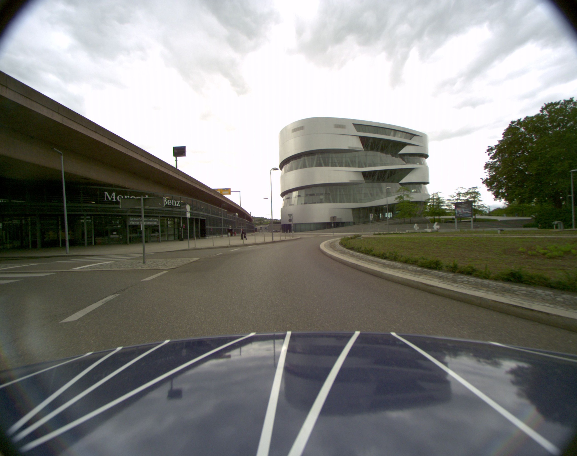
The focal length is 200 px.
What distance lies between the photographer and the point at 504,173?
39.6 meters

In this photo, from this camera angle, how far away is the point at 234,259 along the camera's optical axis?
1125 centimetres

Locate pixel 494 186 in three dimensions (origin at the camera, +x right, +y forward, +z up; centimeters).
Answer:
(4509, 4458, 963)

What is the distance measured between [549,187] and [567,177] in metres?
2.69

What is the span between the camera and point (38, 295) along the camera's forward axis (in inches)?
226

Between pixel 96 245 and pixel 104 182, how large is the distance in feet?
29.1

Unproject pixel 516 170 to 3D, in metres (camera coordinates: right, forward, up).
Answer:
(45.95, 41.05, 12.00)

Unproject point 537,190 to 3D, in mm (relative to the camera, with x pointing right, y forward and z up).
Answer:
(48320, 39581, 7740)

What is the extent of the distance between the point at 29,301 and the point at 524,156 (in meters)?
61.6

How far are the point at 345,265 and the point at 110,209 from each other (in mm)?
30264

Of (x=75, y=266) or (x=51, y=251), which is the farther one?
(x=51, y=251)

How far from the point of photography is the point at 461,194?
221 ft

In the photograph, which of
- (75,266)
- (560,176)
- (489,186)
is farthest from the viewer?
(489,186)

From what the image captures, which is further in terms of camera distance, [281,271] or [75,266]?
[75,266]

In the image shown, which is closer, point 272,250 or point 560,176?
point 272,250

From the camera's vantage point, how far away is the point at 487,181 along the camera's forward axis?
4631 cm

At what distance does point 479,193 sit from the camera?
59.5 meters

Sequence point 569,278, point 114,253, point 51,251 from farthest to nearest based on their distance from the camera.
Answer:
point 51,251
point 114,253
point 569,278

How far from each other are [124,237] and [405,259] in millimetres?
34999

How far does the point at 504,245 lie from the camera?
29.2 ft

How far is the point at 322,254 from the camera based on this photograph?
422 inches

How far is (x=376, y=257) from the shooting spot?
797cm

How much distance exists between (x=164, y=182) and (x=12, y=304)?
3495cm
